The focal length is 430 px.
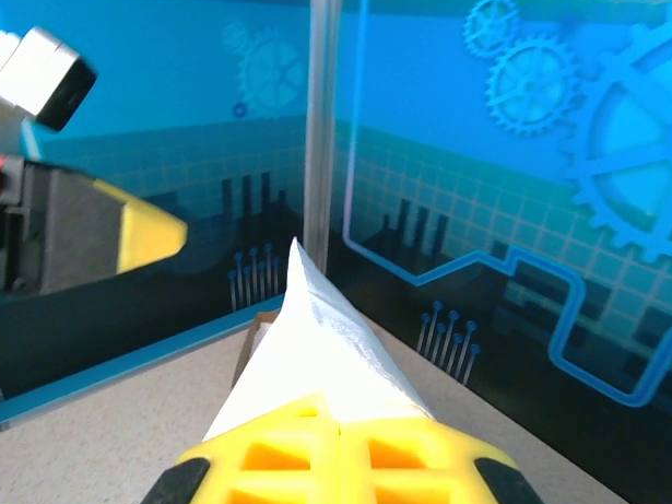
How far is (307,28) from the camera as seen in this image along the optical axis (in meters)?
0.794

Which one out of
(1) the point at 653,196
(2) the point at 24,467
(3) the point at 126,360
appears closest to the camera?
(1) the point at 653,196

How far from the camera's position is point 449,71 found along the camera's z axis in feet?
2.148

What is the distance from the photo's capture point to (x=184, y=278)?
83.4 cm

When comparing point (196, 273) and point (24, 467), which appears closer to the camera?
point (24, 467)

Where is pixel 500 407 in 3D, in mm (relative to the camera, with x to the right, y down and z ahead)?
(285, 268, 735)

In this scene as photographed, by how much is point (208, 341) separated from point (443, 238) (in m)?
0.502

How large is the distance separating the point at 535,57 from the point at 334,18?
0.395 m

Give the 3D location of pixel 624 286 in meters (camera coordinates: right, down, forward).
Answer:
(0.368, 0.045, 0.542)

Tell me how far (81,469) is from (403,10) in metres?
0.844

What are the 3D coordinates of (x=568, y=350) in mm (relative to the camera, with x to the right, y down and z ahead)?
(338, 143, 618)

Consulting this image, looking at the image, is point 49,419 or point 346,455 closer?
point 346,455

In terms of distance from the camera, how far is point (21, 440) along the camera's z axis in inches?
24.66

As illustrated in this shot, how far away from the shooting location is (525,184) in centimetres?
60.9

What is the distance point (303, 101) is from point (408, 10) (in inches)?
10.32

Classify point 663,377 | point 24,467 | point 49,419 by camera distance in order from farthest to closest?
1. point 49,419
2. point 24,467
3. point 663,377

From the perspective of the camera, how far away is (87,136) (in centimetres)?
63.1

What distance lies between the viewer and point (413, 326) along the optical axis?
0.852 m

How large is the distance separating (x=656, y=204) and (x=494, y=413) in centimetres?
41.9

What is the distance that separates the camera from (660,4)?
45.0 centimetres

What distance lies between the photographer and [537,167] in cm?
58.9

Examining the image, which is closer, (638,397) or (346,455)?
(346,455)

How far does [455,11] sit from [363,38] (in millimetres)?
193
